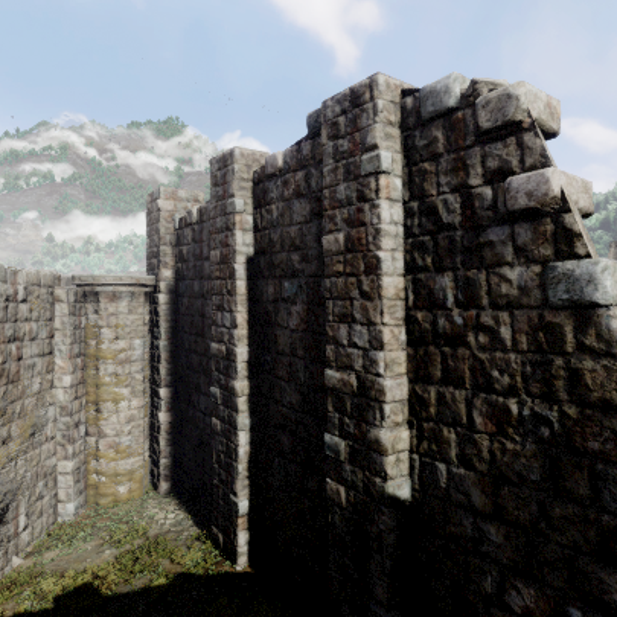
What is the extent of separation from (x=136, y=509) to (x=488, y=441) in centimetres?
1074

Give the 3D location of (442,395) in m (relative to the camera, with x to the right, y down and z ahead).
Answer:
(1.68, 1.07, 5.98)

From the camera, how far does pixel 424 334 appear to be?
6.21 m

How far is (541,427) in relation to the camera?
16.1 ft

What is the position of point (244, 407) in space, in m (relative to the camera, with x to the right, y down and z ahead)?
(-1.24, 1.96, 9.88)

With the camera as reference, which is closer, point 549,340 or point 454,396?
point 549,340

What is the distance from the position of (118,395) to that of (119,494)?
2.67 m

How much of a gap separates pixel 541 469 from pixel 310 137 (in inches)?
241

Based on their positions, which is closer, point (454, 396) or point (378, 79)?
point (454, 396)

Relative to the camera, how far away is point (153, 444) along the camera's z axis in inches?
572

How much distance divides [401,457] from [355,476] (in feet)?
2.53

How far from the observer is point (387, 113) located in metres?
6.35

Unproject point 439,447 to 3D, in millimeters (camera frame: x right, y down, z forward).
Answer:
(1651, 1724, 6038)

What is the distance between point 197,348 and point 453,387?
824 centimetres

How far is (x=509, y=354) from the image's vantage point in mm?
5199

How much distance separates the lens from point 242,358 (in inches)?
388

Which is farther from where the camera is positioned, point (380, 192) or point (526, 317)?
point (380, 192)

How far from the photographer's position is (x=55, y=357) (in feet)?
41.6

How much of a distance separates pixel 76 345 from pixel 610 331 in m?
12.5

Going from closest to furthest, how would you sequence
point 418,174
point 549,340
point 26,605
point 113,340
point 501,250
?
point 549,340 < point 501,250 < point 418,174 < point 26,605 < point 113,340

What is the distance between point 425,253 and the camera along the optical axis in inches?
243

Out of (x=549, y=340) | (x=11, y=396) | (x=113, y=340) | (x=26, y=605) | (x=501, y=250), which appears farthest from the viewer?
(x=113, y=340)

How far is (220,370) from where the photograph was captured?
10.5 m
